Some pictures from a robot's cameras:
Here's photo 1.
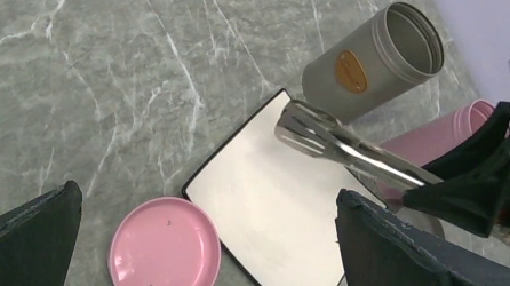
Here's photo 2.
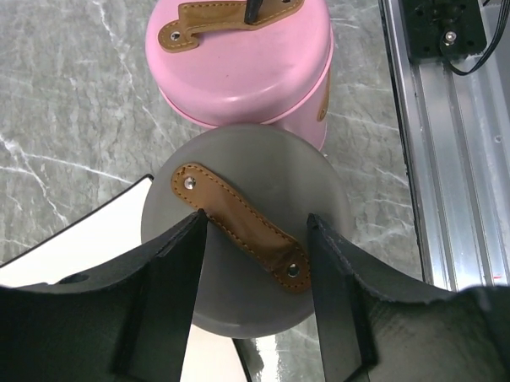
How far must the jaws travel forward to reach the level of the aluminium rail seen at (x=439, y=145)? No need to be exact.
approximately 142 mm
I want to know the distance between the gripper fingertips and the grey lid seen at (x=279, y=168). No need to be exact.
approximately 28 mm
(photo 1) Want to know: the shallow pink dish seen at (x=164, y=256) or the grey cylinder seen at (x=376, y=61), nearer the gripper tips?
the shallow pink dish
